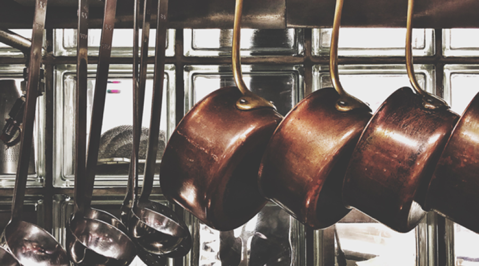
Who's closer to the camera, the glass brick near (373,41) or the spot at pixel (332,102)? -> The spot at pixel (332,102).
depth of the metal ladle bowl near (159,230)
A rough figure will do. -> 45 cm.
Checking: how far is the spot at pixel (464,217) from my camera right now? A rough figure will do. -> 33 cm.
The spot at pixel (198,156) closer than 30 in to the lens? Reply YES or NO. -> YES.
